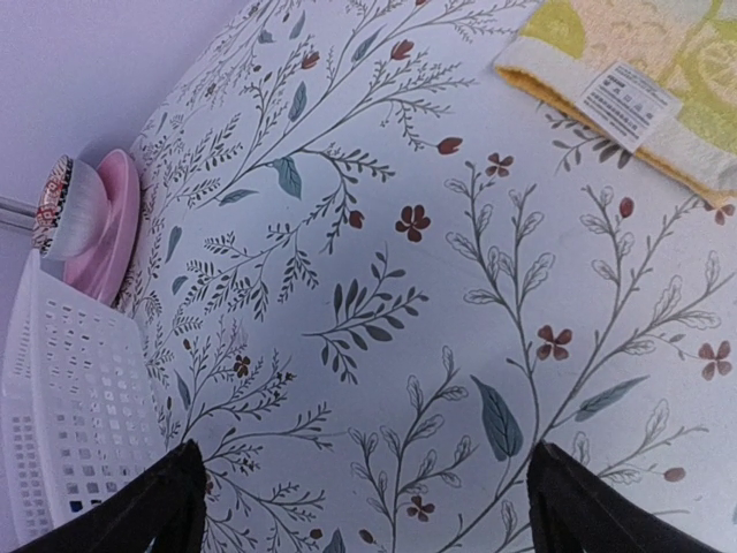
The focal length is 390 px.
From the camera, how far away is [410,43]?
0.638ft

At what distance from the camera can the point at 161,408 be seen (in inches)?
10.23

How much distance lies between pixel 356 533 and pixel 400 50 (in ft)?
0.827

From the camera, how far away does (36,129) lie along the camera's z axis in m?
0.341

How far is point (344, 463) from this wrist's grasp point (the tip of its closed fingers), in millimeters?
83

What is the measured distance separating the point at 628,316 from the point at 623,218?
0.036 m

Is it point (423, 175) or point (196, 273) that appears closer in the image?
point (423, 175)

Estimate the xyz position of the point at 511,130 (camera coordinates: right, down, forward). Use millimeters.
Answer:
(63, -60, 154)

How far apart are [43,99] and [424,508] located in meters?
0.524

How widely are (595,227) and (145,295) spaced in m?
0.326

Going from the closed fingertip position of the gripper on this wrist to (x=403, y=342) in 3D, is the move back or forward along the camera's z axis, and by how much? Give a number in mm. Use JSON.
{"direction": "forward", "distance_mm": 70}

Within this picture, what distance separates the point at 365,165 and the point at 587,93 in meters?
0.111

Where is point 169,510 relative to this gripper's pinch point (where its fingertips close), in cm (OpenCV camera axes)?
(-4.6, 0.5, -2.1)

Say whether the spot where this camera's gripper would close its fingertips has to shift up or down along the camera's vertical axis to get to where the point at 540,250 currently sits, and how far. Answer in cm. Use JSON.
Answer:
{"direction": "up", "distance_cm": 6.0}

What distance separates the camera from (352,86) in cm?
21.1

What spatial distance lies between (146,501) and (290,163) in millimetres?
198

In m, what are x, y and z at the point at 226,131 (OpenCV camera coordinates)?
(-0.107, -0.107, 0.277)

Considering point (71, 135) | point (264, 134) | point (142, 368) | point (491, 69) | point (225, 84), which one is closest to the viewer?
point (491, 69)

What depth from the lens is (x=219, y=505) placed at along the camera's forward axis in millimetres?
209

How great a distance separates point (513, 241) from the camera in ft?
0.480

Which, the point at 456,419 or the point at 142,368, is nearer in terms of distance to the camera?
the point at 456,419

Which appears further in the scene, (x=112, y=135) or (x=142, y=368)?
(x=112, y=135)

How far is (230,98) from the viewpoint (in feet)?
0.939

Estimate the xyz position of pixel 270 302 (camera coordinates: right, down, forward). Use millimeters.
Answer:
(-53, 17, 213)

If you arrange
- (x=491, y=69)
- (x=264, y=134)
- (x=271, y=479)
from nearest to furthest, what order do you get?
(x=491, y=69), (x=271, y=479), (x=264, y=134)

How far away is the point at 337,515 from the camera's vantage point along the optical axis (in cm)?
16.3

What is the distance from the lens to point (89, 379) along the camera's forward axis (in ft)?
0.687
